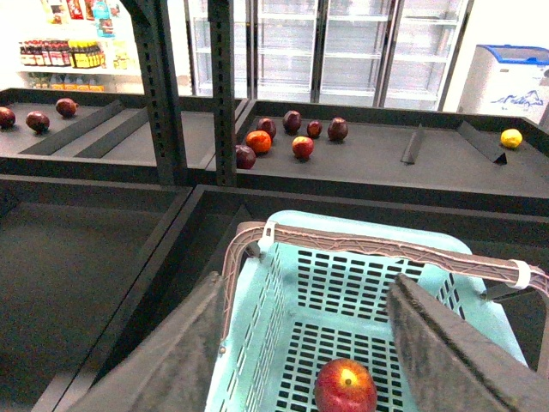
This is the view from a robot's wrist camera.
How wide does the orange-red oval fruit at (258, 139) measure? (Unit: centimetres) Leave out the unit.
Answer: 8.4
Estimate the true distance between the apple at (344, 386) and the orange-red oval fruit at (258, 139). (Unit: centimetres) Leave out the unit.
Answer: 90.2
